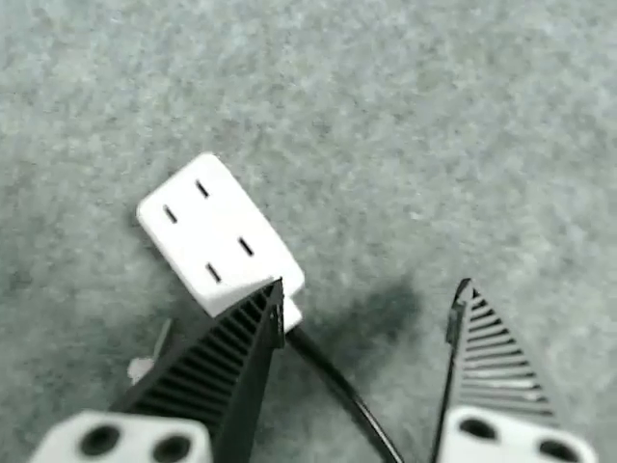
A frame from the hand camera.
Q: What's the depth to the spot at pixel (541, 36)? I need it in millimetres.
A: Depth: 143 mm.
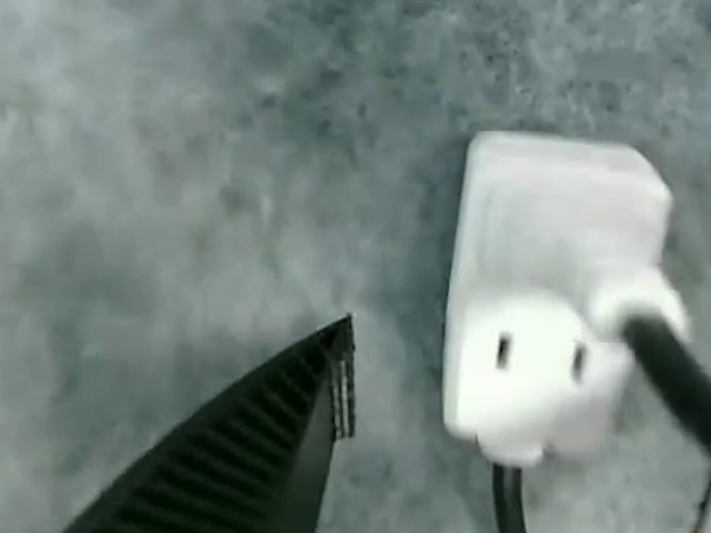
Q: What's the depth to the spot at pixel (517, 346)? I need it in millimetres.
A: Depth: 117 mm.
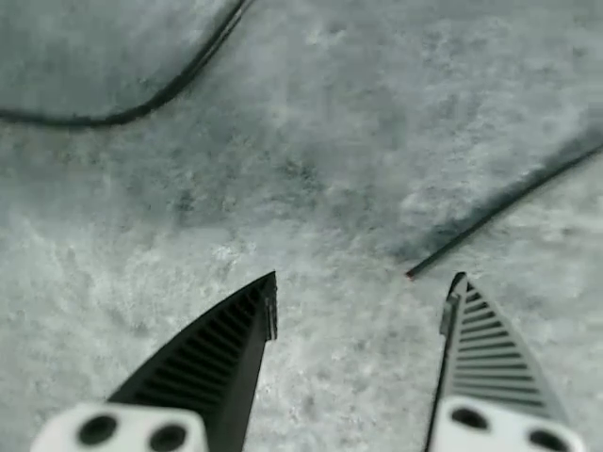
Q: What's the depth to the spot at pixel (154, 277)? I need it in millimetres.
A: Depth: 145 mm.
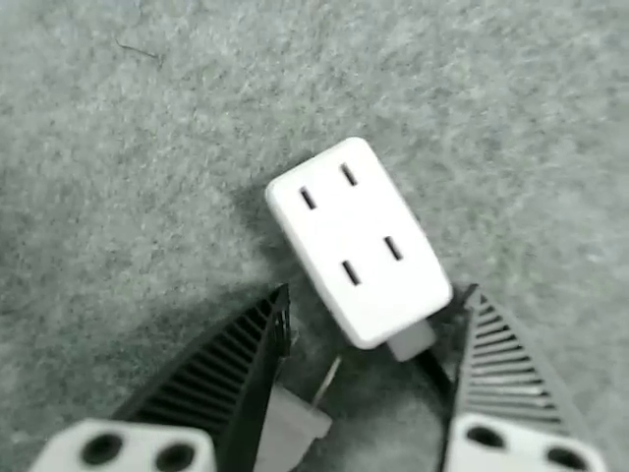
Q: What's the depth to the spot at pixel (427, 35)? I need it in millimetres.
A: Depth: 139 mm.
